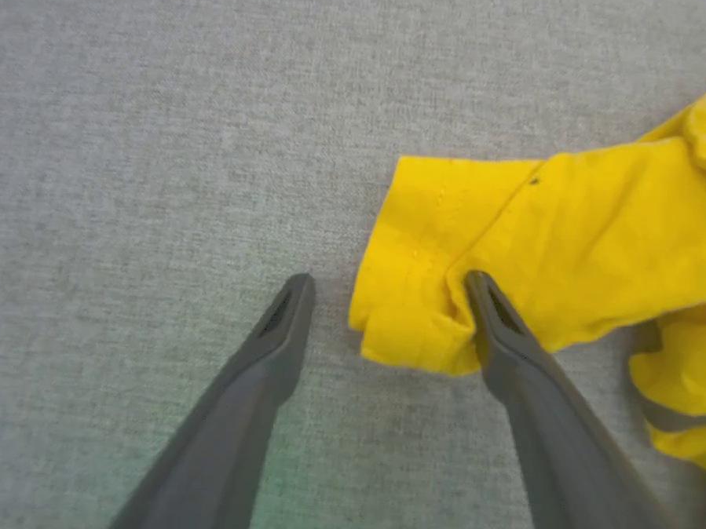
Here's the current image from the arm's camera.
Give me the depth of the point at (363, 20). Answer: 12.3 cm
Has the point at (382, 472) got more than 15 cm of space between it and the camera? Answer yes or no. Answer: no
How far is the point at (314, 65) from where the picture was taken? Answer: 11.8 cm
Taking 6 cm as the threshold, is the point at (240, 262) beyond it from the camera? Answer yes or no. Answer: yes
Work out how far the point at (385, 225) is from the camera's viewpoint. Answer: 10.0 cm
Is the point at (320, 466) nearer than 5 cm to the camera or not? Answer yes or no. Answer: no
Between the point at (320, 466) and the point at (240, 262), how far is it? Answer: 5.4 cm
